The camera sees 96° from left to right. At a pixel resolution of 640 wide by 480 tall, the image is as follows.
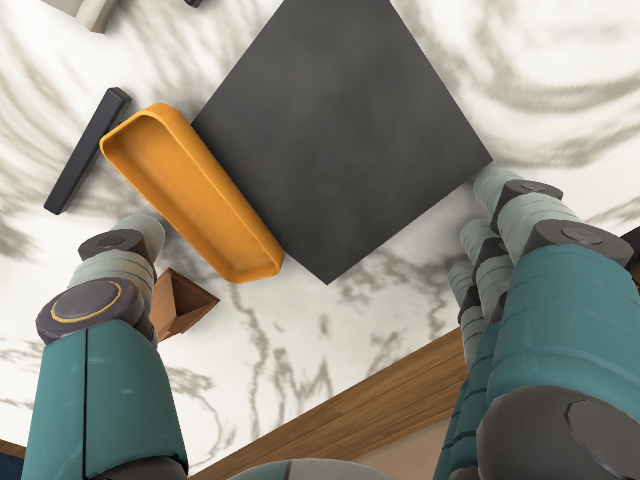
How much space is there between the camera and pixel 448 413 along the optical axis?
2.068m

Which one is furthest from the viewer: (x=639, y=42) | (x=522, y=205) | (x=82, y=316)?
(x=639, y=42)

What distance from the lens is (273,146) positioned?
0.169 meters

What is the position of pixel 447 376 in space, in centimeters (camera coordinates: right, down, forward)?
(81.9, 87.7, 184.1)

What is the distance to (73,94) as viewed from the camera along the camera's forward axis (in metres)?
0.164

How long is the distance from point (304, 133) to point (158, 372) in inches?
5.31

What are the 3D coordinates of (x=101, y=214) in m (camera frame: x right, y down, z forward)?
(-0.155, -0.018, 0.203)

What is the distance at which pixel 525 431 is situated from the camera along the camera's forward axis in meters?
0.049

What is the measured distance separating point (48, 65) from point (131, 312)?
0.149 meters

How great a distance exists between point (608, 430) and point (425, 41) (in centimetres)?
17.4

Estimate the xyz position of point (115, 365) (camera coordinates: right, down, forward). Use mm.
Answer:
(-66, 41, 93)

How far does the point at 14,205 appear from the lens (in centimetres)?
19.9

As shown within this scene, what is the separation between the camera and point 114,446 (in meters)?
0.072

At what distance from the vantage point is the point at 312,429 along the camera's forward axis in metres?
2.157

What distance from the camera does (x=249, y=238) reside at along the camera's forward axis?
20.2 cm

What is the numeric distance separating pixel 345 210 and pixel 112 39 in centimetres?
15.8

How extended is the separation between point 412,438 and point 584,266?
2.659 meters

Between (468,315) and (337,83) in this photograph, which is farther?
(468,315)

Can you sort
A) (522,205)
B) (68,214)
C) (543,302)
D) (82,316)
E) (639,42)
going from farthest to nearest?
(68,214) > (639,42) > (522,205) > (82,316) > (543,302)

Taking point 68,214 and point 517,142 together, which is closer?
point 517,142

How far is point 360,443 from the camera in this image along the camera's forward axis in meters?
2.278

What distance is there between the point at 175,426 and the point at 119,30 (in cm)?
18.7
